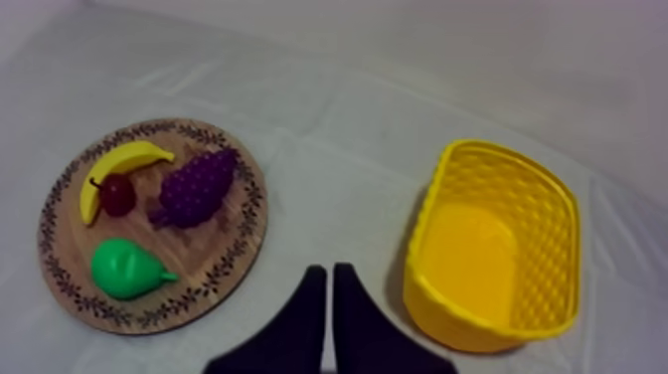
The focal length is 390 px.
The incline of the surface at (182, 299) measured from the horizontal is 5°.
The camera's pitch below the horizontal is 54°.
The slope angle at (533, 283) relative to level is 72°.
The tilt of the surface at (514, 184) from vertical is 7°.
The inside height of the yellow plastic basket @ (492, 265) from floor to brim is 107 millimetres.
